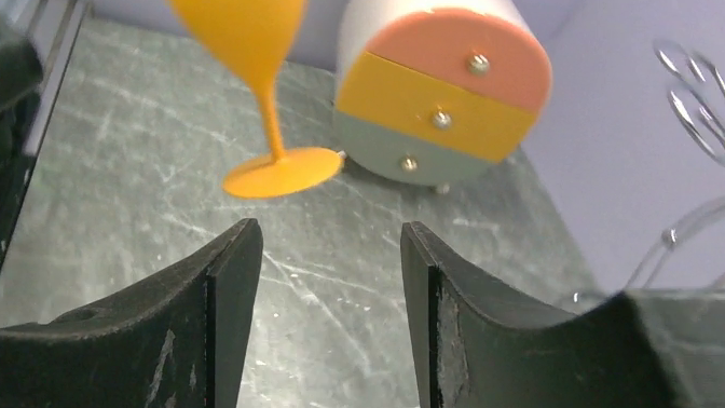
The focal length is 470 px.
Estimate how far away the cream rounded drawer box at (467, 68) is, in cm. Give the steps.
True span ≈ 22.8 cm
Opposite edges: (338, 61), (550, 74)
Span in the image = √((550 − 338)² + (74 − 61)²) = 212 px
Distance from the camera = focal length × true span / span in the image = 470 × 22.8 / 212 = 50.5 cm
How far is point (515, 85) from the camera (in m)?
0.501
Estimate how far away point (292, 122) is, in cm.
63.0
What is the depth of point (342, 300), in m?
0.477
